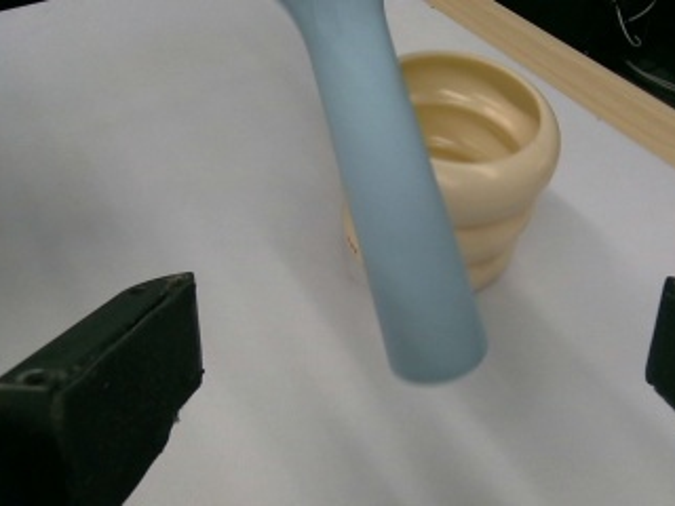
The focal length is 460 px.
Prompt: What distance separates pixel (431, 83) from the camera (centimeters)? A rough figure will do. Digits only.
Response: 24

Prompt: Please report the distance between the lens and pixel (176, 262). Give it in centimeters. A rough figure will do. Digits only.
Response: 28

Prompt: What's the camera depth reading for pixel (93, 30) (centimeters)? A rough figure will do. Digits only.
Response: 41

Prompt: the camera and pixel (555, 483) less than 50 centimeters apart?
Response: Yep.

